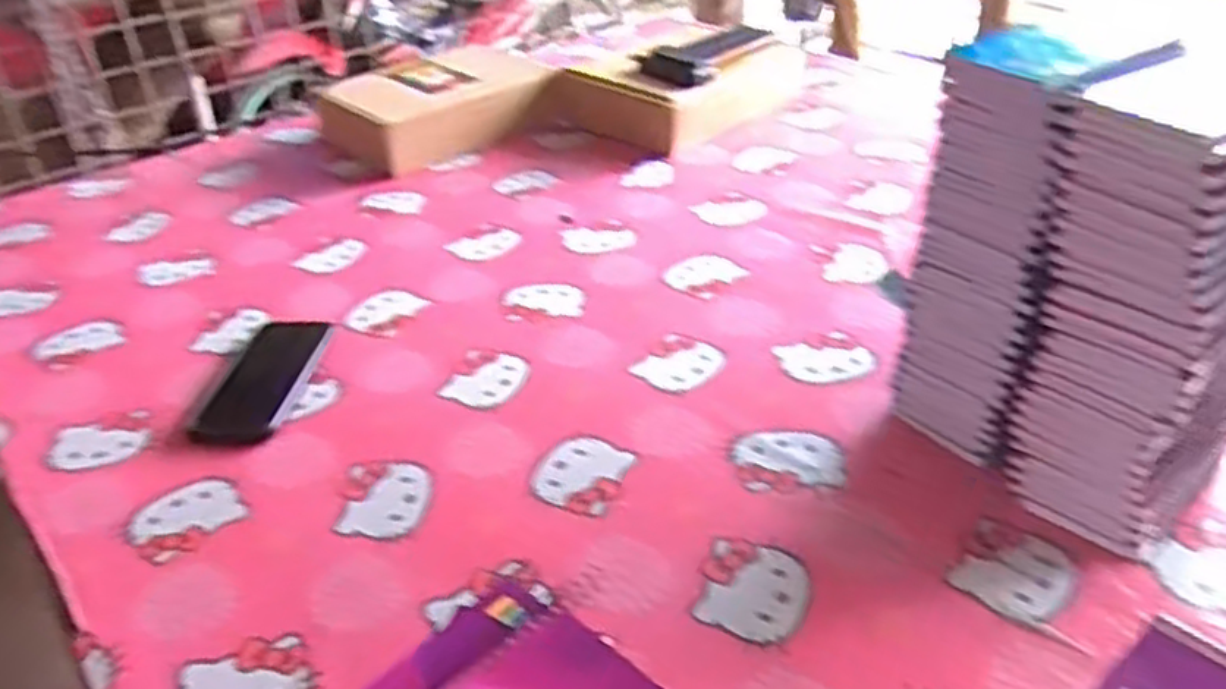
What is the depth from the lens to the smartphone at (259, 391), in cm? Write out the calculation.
Opposite edges: (310, 320), (214, 445)
True size across the view: about 13.7 cm
Apparent size = sqrt((310 - 214)^2 + (445 - 320)^2) = 158 px
Focal length: about 970 px
Distance from the camera = focal length * true size / apparent size = 970 * 13.7 / 158 = 84.1 cm
